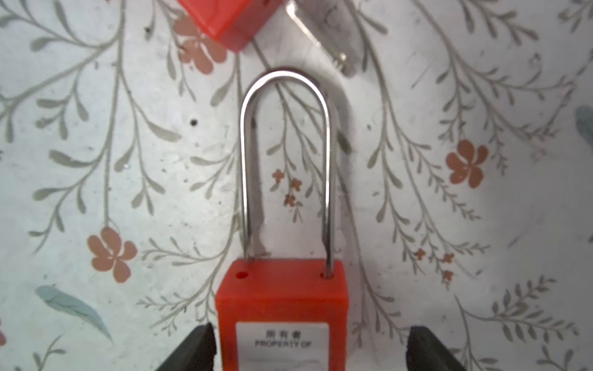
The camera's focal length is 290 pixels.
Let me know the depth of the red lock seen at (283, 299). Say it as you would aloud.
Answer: three inches
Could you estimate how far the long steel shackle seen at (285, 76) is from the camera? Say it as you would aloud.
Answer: three inches
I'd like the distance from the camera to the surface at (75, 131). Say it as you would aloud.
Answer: four inches
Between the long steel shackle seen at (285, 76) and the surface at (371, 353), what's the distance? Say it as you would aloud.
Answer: four inches
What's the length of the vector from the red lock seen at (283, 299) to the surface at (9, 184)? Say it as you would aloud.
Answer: four inches
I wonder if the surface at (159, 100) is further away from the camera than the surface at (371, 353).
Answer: no
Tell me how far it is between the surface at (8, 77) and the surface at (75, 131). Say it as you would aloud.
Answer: one inch
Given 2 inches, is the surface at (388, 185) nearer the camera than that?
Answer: no
